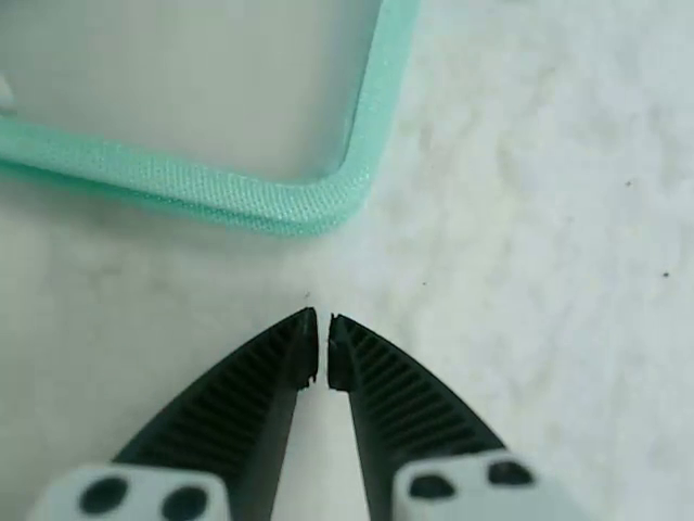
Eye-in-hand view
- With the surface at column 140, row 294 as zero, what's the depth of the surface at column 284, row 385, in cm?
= -3.4
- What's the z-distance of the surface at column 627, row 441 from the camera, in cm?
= 14.6
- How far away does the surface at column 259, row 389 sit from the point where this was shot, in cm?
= 10.4
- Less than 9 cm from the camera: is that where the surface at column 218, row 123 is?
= no
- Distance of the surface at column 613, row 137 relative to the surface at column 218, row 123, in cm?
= 12.3
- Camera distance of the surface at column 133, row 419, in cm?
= 13.8
